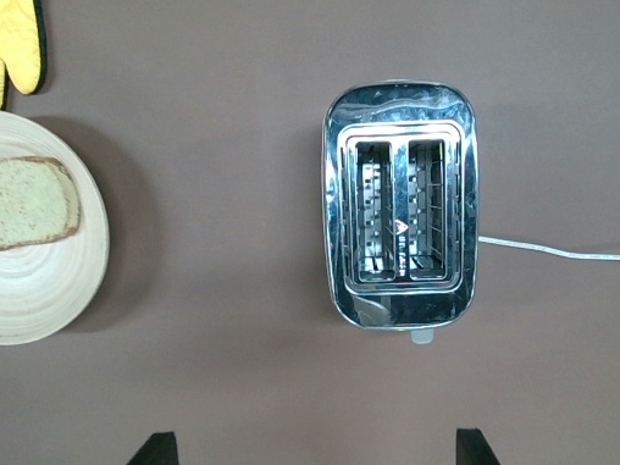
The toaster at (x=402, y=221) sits 34.3 centimetres from the gripper's fingertips.
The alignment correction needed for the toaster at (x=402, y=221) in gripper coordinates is 6.9 centimetres right and 6.8 centimetres up.
